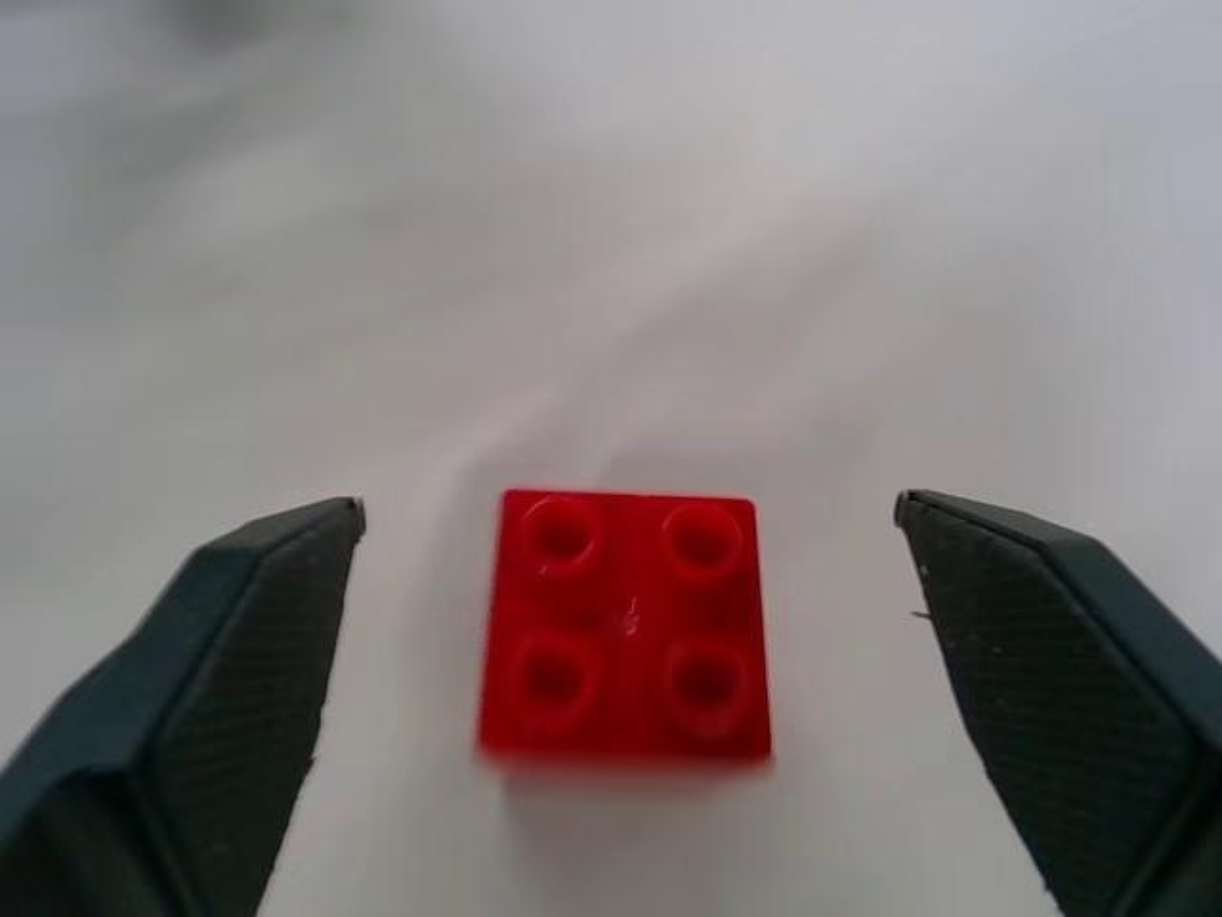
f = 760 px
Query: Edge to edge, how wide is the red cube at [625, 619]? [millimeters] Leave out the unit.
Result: 36
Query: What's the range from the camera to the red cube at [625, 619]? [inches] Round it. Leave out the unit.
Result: 4
